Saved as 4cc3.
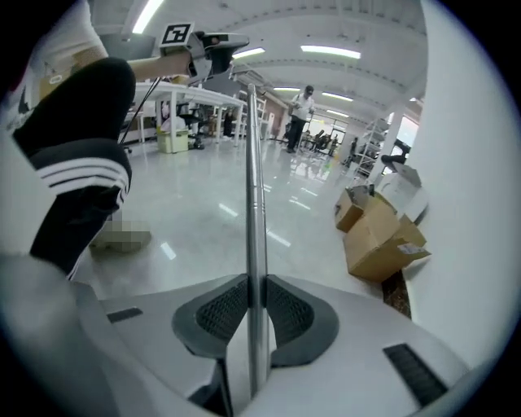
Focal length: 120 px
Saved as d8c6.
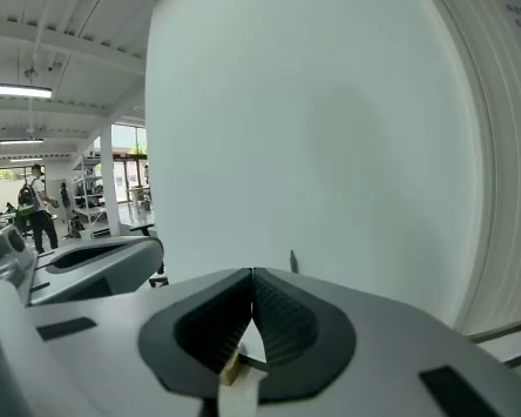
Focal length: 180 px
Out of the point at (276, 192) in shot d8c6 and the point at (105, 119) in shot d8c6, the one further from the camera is the point at (105, 119) in shot d8c6.
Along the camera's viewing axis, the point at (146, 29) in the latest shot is 48.4 inches out.
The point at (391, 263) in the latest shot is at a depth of 20.4 inches.
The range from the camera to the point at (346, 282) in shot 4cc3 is 13.3 inches.
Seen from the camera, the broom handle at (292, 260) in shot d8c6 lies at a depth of 26.1 inches.
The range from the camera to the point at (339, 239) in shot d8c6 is 22.6 inches.
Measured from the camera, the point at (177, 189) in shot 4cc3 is 21.9 inches away.
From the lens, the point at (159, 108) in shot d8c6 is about 31.2 inches away.
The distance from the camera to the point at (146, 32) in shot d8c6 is 49.9 inches.
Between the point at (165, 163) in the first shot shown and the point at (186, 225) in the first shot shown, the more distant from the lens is the point at (165, 163) in the first shot shown.
